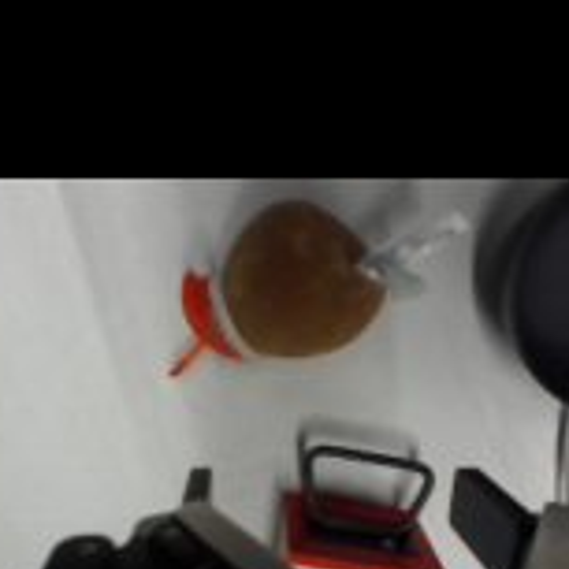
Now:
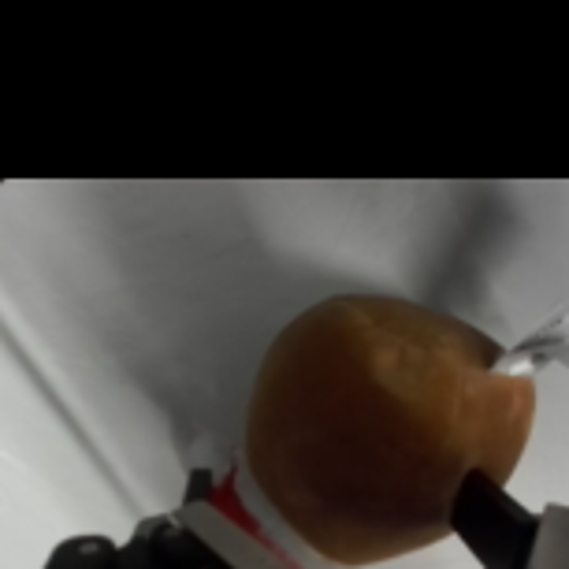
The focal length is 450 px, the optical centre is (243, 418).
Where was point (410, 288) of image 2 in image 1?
[354, 224]
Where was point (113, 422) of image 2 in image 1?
[153, 232]
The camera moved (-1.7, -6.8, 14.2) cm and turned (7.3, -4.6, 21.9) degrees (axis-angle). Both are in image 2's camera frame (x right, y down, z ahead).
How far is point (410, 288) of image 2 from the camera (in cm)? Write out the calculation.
Same point in image 1: (354, 224)
Lens distortion: small
Without the rotation = (354, 224) rotated by (-7.3, 4.6, -21.9) degrees = (318, 253)
Parallax in x = 318 - 410 = -92 px
Pixels from centre = 318 - 243 = 75 px
Depth = (focal length * move right - pixels from centre * move ahead) / parallax = (450 * (-1.7) - 75 * 14.2) / (-92) = (-765 - 1065) / (-92) = -1830 / (-92) = 19.9 cm
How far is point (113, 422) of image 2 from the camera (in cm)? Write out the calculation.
Same point in image 1: (153, 232)
Lens distortion: small
Without the rotation = (153, 232) rotated by (-7.3, 4.6, -21.9) degrees = (143, 334)
Parallax in y = 334 - 422 = -88 px
Pixels from centre = 334 - 418 = -84 px
Depth = (focal length * move down - pixels from centre * move ahead) / parallax = (450 * (-6.8) - (-84) * 14.2) / (-88) = (-3060 - (-1192.8)) / (-88) = -1867.2 / (-88) = 21.2 cm
